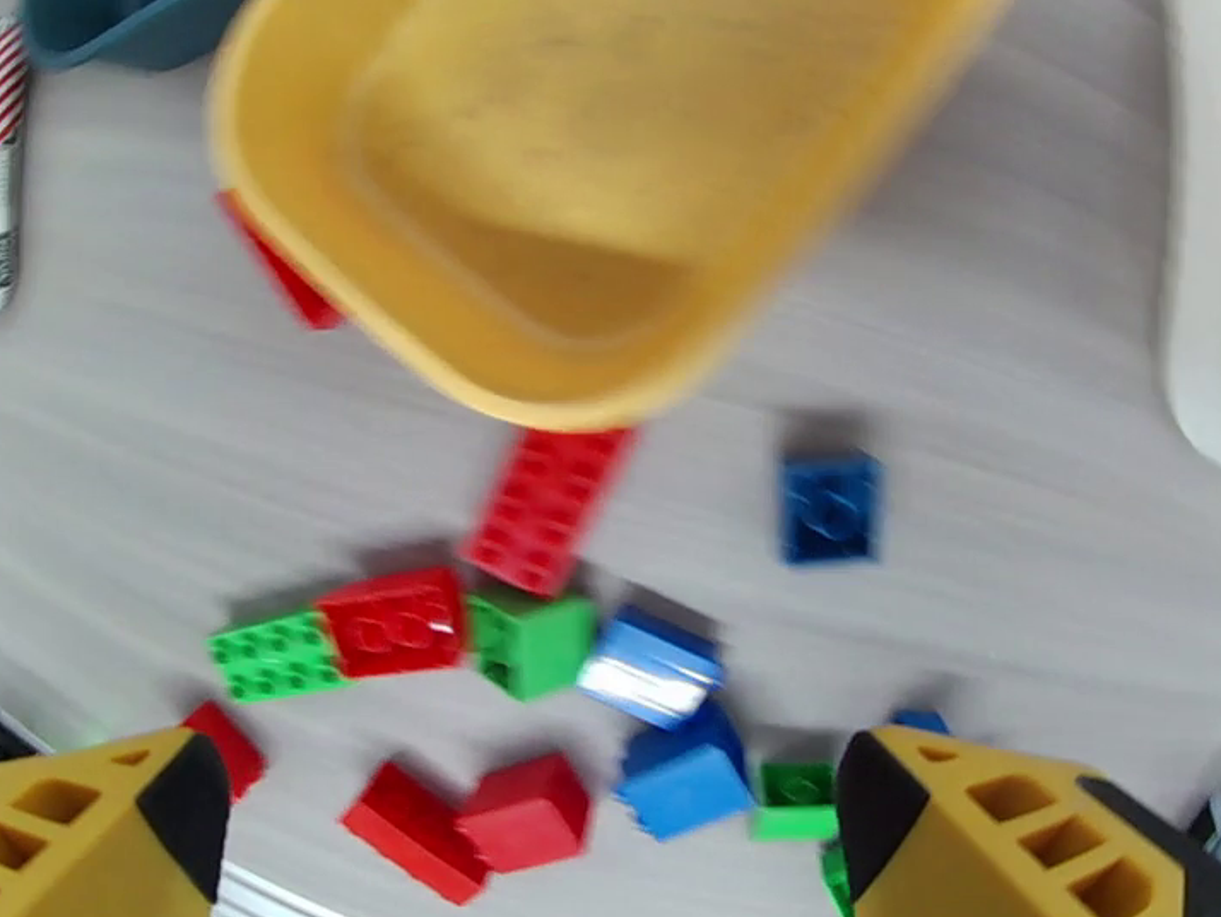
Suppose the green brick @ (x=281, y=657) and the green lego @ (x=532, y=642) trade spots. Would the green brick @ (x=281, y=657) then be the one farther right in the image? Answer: yes
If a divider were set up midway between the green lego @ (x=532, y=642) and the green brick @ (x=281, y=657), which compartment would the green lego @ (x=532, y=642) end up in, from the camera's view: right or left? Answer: right
